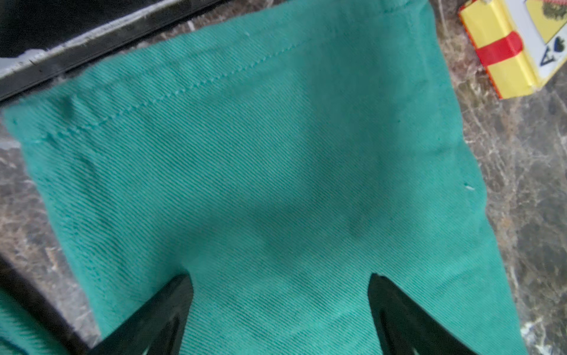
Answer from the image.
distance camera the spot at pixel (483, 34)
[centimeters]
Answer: It's roughly 12.6 cm from the lens.
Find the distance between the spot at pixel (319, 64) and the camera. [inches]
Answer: Roughly 4.4 in.
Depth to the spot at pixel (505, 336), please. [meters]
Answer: It's roughly 0.141 m from the lens.
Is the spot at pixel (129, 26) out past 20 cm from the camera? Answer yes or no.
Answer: No
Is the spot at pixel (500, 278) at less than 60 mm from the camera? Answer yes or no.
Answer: No
